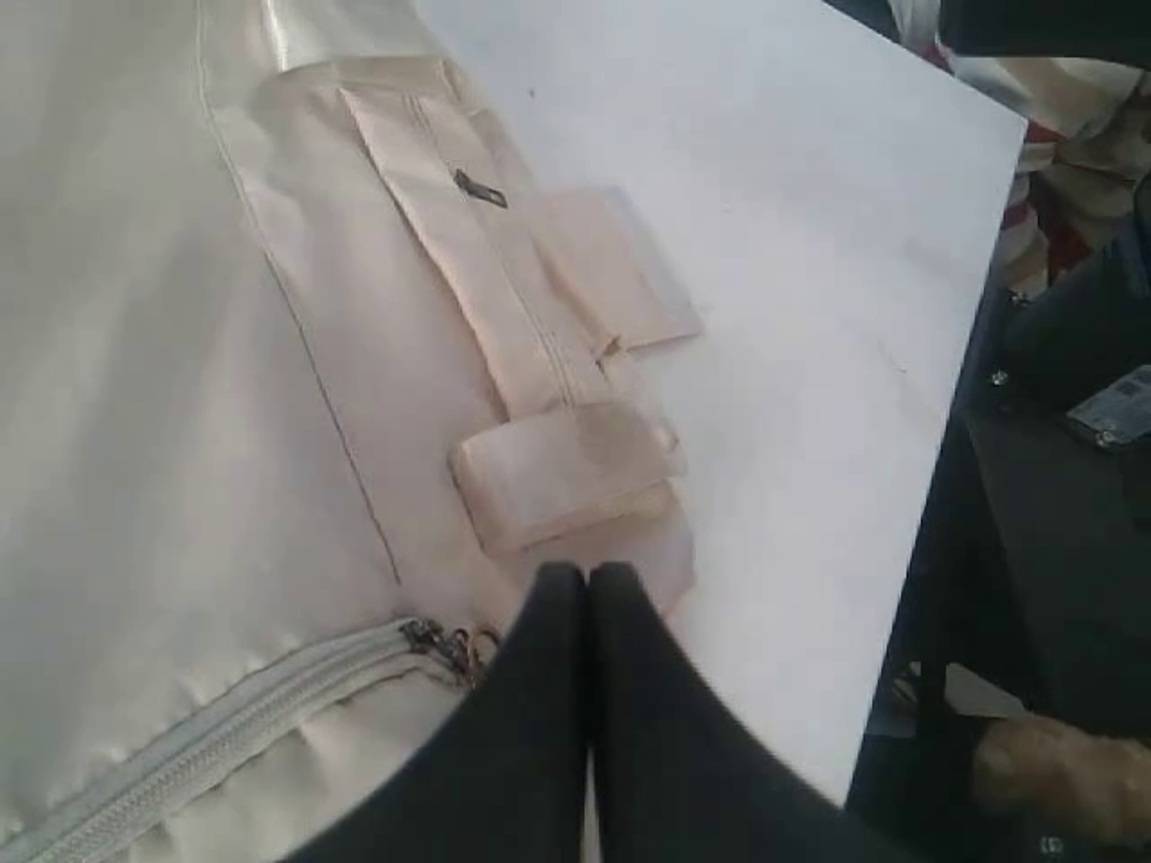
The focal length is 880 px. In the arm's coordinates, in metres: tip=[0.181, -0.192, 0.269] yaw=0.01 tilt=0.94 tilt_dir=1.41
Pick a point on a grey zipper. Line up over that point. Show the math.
Grey zipper: pixel (117, 804)
Going straight down, the gripper lands at: (416, 839)
Error right in the picture ≈ -0.096 m
Error up in the picture ≈ 0.002 m
Picture right, in the arm's axes = (cos(yaw), sin(yaw)) = (cos(0.01), sin(0.01)) = (1.000, 0.010)
Picture up, in the arm's axes = (-sin(yaw), cos(yaw)) = (-0.010, 1.000)
Move = error right · picture right + error up · picture up = -0.096 · (1.000, 0.010) + 0.002 · (-0.010, 1.000) = (-0.096, 0.001) m
Goal = tip + move = (0.181, -0.192) + (-0.096, 0.001) = (0.085, -0.191) m
Distance to move = √((-0.096)² + 0.001²) = 0.096 m
Lined up before moving (within 0.02 m)? 0.096 ≥ 0.02, so no
